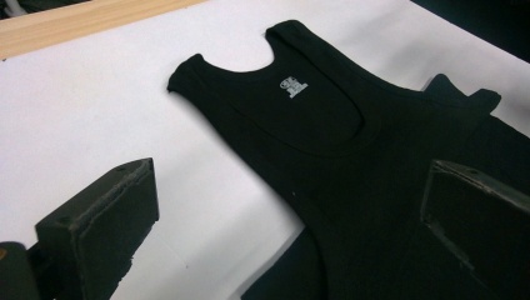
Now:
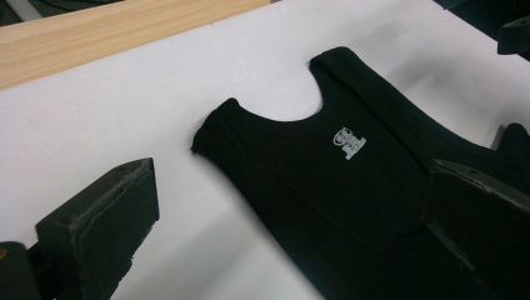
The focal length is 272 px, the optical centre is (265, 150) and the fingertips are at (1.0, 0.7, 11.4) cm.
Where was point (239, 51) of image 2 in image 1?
[207, 25]
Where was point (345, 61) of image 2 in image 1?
[295, 31]
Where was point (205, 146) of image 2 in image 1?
[179, 86]
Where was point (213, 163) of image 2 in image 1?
[185, 98]
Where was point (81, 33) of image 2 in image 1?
[83, 19]
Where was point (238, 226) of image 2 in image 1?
[207, 145]
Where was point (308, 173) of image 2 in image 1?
[258, 105]
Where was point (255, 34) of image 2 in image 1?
[221, 13]
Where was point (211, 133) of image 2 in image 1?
[183, 78]
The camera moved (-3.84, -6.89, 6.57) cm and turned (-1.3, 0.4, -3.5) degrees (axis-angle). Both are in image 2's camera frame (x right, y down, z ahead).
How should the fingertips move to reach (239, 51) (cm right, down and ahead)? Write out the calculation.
In image 1: (207, 25)
Lens distortion: small
With the camera's turn undone = (207, 25) rotated by (1.3, -0.4, 3.5) degrees = (212, 14)
Shift in y = 14 − 51 = -37 px
Pixels from centre = 14 − 150 = -136 px
Depth = (focal length × move down − pixels from centre × move ahead) / shift = (272 × (-6.89) − (-136) × 6.57) / (-37) = (-1874.08 − (-893.52)) / (-37) = -980.56 / (-37) = 26.5 cm
Right of the camera = (x − centre x) × depth / focal length = (239 − 265) × 26.5 / 272 = -2.5 cm
Down from the camera = (y − centre y) × depth / focal length = (51 − 150) × 26.5 / 272 = -9.6 cm
From the fingertips = (right, down, depth) − fingertips = (-2.5, -9.6, 26.5) − (1.0, 0.7, 11.4) = (-3.5, -10.3, 15.1) cm
Is that point where the fingertips would close? no
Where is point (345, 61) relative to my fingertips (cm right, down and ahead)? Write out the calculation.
In image 1: (295, 31)
Lens distortion: small
With the camera's turn undone = (295, 31) rotated by (1.3, -0.4, 3.5) degrees = (301, 26)
Shift in x = 301 − 345 = -44 px
Pixels from centre = 301 − 265 = 36 px
Depth = (focal length × move right − pixels from centre × move ahead) / shift = (272 × (-3.84) − 36 × 6.57) / (-44) = (-1044.48 − 236.52) / (-44) = -1281 / (-44) = 29.1 cm
Right of the camera = (x − centre x) × depth / focal length = (345 − 265) × 29.1 / 272 = 8.6 cm
Down from the camera = (y − centre y) × depth / focal length = (61 − 150) × 29.1 / 272 = -9.5 cm
From the fingertips = (right, down, depth) − fingertips = (8.6, -9.5, 29.1) − (1.0, 0.7, 11.4) = (7.6, -10.2, 17.7) cm
Is that point where the fingertips would close? no
